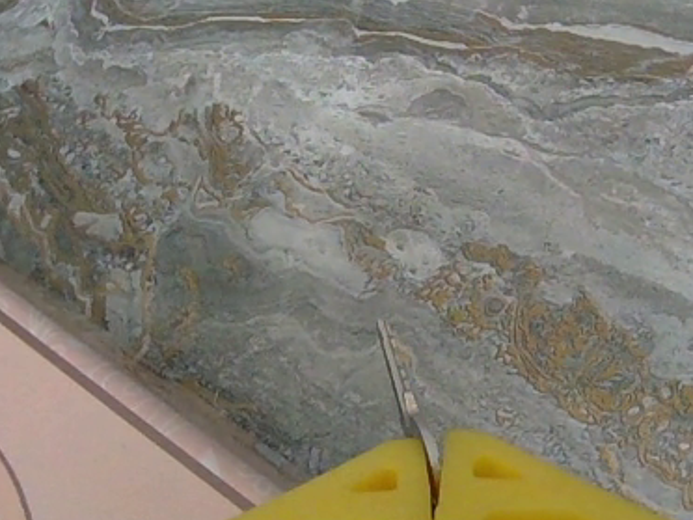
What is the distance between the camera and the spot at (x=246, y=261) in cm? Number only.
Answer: 20.8
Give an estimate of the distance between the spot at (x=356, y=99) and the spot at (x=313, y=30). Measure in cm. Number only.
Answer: 3.1
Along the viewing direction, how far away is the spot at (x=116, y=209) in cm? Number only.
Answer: 22.1
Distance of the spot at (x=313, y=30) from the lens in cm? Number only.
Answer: 23.1
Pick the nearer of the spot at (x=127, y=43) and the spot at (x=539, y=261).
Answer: spot at (x=539, y=261)
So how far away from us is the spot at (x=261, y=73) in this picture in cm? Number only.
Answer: 22.9
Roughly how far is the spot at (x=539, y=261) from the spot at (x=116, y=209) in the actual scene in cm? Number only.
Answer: 12.3
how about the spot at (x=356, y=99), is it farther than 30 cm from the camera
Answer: No
